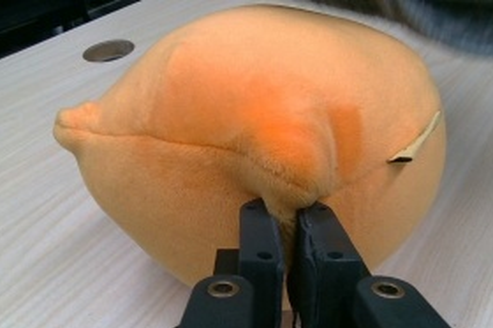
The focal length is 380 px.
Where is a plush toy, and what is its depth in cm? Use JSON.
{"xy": [273, 106], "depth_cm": 11.2}
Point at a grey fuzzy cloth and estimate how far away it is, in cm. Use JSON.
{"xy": [486, 27], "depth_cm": 16.1}
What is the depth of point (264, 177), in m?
0.092
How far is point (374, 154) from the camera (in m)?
0.103
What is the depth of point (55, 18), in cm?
117.4
